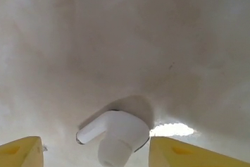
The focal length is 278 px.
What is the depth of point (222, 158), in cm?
7.3
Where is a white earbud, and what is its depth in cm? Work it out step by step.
Pixel: (115, 136)
Endpoints: (96, 117), (133, 152)
Size in pixels = sqrt((133 - 96)^2 + (152 - 117)^2) = 51 px
True size: about 2.1 cm
Distance = focal length * true size / size in pixels = 278 * 2.1 / 51 = 11.4 cm
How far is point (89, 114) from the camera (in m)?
0.122
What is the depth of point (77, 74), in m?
0.119
